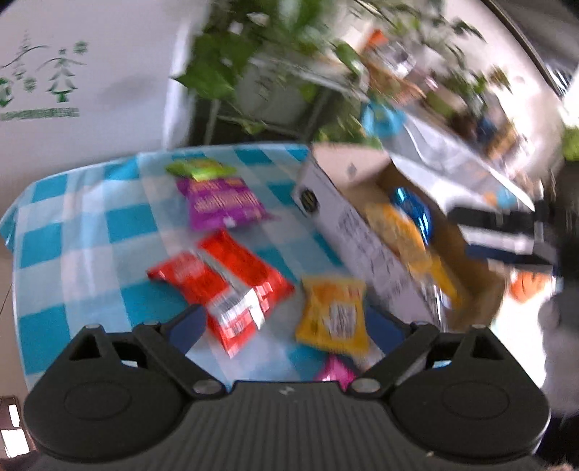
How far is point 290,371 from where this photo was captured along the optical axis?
0.692ft

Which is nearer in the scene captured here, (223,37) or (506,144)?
(223,37)

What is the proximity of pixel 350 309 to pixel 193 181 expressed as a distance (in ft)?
0.73

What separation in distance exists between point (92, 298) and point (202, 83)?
25.2 cm

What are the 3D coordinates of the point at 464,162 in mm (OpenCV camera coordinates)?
(474, -217, 580)

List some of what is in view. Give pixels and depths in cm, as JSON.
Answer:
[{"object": "yellow packet", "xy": [334, 311], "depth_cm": 24.5}, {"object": "checkered tablecloth", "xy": [90, 232], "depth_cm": 23.0}]

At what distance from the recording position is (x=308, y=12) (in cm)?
21.6

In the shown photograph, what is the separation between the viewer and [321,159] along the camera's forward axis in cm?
33.7

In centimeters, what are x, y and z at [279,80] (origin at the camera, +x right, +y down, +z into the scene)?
(-1.0, -23.1, 33.4)

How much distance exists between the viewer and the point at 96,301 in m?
0.19

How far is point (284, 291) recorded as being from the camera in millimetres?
249

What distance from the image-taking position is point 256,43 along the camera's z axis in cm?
29.2

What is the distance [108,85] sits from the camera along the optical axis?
0.27 meters

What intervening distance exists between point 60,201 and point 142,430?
334 millimetres

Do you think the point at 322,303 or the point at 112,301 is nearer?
the point at 112,301

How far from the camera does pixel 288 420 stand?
4.6cm

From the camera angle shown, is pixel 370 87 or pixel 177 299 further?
pixel 370 87

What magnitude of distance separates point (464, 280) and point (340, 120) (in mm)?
344
